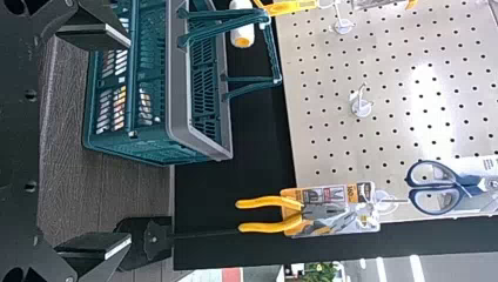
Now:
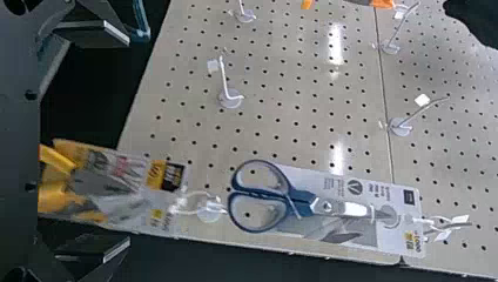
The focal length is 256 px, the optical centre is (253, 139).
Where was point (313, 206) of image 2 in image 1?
[480, 186]
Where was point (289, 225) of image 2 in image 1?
[465, 204]
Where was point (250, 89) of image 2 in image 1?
[374, 94]
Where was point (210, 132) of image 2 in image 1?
[356, 140]
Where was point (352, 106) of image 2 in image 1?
[476, 76]
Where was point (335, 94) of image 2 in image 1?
[454, 70]
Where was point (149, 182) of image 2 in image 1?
[350, 200]
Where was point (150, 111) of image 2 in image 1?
[306, 139]
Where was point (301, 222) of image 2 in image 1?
[474, 200]
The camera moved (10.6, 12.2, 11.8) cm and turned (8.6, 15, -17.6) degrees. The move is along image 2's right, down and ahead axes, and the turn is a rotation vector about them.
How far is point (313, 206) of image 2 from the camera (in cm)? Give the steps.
Same point in image 1: (480, 186)
Lens distortion: small
Corrected for the turn = (480, 186) rotated by (-8.6, -15, 17.6) degrees = (364, 266)
Disparity in y = 266 - 206 = 60 px
Pixels from centre = 266 - 139 = 127 px
Depth = (focal length · move down - pixels from centre · move ahead) / disparity = (256 · 12.2 - 127 · 11.8) / 60 = (3123.2 - 1498.6) / 60 = 1624.6 / 60 = 27.1 cm
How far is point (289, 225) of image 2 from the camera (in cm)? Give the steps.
Same point in image 1: (465, 204)
Lens distortion: small
Corrected for the turn = (465, 204) rotated by (-8.6, -15, 17.6) degrees = (350, 281)
Disparity in x = 350 - 289 = 61 px
Pixels from centre = 350 - 253 = 97 px
Depth = (focal length · move right - pixels from centre · move ahead) / disparity = (256 · 10.6 - 97 · 11.8) / 61 = (2713.6 - 1144.6) / 61 = 1569 / 61 = 25.7 cm
